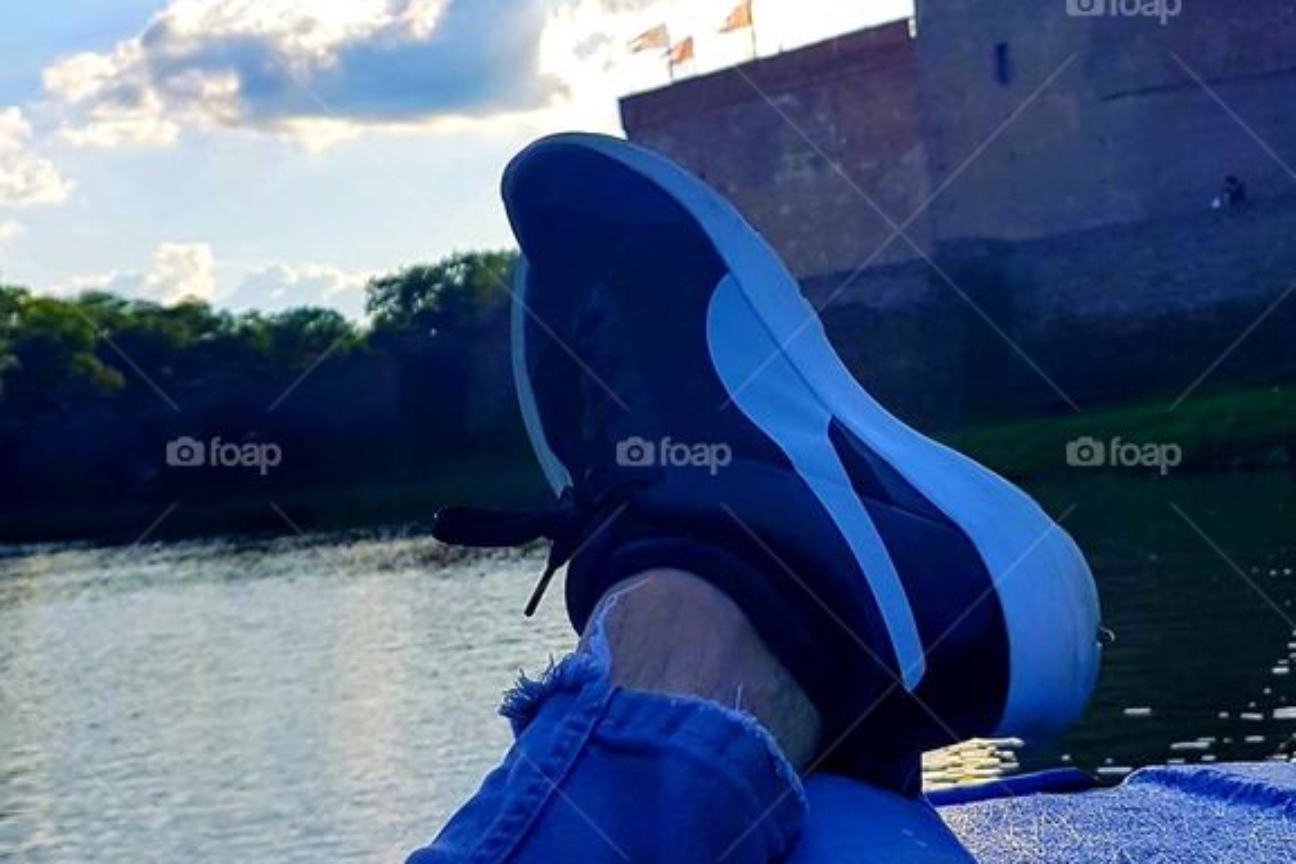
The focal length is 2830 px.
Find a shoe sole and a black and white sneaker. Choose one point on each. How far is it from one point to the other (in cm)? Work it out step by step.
Shoe sole: at (930, 466), depth ≈ 98.0 cm
Black and white sneaker: at (770, 466), depth ≈ 96.9 cm
Difference across the image ≈ 5.5 cm
Depth difference = 98.0 - 96.9 = 1.1 cm
Straight-line distance = sqrt(difference across the image^2 + depth difference^2) = sqrt(5.5^2 + 1.1^2) = 5.6 cm
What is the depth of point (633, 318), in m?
1.017
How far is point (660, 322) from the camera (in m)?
1.015
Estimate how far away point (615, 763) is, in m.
0.879
